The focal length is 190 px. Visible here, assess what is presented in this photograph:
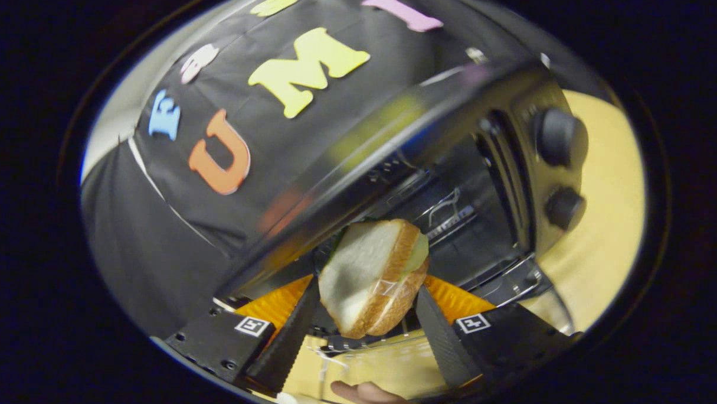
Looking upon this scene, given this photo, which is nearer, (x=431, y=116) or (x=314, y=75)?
(x=431, y=116)

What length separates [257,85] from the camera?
0.465m

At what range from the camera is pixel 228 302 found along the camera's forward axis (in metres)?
0.124

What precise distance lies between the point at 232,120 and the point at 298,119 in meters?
0.260

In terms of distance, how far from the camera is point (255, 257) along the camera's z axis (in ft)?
0.320

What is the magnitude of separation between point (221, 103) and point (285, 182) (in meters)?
0.454

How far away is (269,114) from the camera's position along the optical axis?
1.654ft

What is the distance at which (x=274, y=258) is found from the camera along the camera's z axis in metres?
0.095

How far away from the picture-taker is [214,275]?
0.613m

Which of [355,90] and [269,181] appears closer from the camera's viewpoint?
[355,90]

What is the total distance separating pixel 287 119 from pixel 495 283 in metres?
0.643

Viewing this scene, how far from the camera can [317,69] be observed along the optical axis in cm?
44.5

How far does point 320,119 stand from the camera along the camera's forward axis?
20.03 inches

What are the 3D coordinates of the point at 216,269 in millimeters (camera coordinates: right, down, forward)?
(-639, 338, 635)

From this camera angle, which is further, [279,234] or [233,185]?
[233,185]

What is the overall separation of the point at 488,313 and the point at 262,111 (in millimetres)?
698

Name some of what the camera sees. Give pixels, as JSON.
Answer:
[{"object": "sandwich", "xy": [370, 275]}, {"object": "knobs", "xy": [562, 137]}, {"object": "toaster oven", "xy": [454, 163]}]

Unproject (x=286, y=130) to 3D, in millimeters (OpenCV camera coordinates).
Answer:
(-221, -250, 525)
